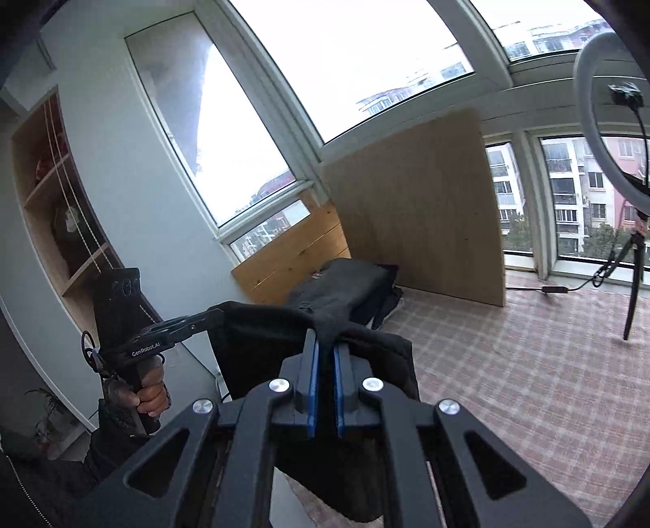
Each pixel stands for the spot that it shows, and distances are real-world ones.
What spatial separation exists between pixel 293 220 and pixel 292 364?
2.645 ft

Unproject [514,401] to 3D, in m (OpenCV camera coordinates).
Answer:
(0.278, 0.196, 0.247)

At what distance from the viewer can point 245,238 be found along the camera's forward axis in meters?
0.80

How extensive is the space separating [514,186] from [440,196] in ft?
0.61

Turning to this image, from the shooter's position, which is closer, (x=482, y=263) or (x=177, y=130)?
(x=482, y=263)

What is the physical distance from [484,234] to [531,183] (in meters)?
0.16

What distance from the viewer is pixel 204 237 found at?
0.69 metres

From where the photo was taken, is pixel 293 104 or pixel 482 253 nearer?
pixel 482 253

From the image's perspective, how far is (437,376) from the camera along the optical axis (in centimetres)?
37.5

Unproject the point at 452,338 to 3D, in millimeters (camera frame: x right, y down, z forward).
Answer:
(248, 136, 428)

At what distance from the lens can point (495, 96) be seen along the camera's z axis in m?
0.28

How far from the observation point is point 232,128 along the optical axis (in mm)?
786

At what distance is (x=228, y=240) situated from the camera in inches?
29.22

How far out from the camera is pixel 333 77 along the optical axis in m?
0.56

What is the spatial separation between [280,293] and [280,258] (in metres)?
0.11

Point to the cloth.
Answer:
(264,345)

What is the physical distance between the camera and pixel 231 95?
0.76 meters

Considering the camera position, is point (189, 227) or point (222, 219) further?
point (222, 219)
